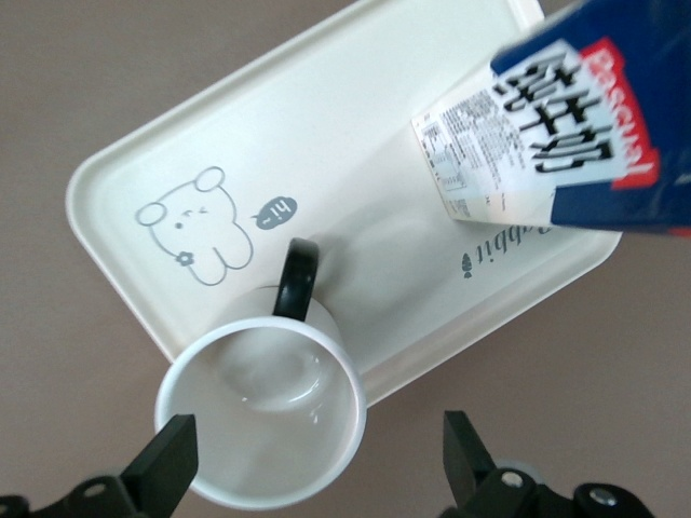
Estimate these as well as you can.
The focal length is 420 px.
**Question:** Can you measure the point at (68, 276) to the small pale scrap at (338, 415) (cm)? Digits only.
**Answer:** small pale scrap not visible

**Question:** which is nearer, the point at (235, 427) or the point at (545, 153)
**Answer:** point at (545, 153)

**Question:** Find the cup and give the pixel.
**Answer:** (261, 412)

